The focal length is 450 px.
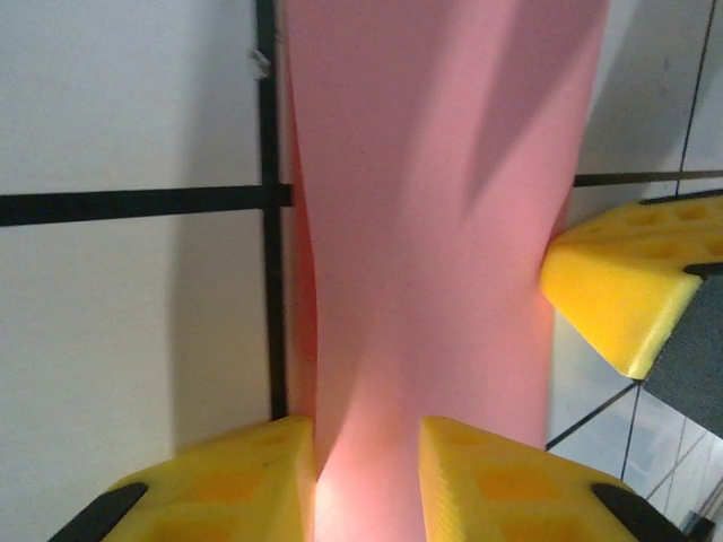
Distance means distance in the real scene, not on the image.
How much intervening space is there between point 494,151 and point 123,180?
0.280 ft

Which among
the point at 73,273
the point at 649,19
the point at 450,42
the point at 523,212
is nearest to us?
the point at 73,273

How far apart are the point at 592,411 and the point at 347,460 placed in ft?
0.450

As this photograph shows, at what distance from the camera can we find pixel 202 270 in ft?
0.239

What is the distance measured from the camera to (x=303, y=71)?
7.6 cm

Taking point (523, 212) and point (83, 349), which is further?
point (523, 212)

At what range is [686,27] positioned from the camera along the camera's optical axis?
16.7cm

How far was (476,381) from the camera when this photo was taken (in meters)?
0.129

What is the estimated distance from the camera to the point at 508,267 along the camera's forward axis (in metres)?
0.127

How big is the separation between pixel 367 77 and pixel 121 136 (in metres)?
0.045

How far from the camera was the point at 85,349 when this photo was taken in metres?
0.064

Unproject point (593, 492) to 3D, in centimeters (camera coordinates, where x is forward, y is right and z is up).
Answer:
(6.2, 3.3, -3.1)

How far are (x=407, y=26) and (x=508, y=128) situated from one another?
0.041 m

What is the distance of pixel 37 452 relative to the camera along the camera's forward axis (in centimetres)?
6.3

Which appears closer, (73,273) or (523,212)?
(73,273)

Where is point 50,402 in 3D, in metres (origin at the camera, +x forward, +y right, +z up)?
(0.063, -0.044, -0.018)

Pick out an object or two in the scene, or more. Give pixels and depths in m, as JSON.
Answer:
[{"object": "pink paper", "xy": [429, 250], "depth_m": 0.105}]

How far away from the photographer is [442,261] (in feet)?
0.357
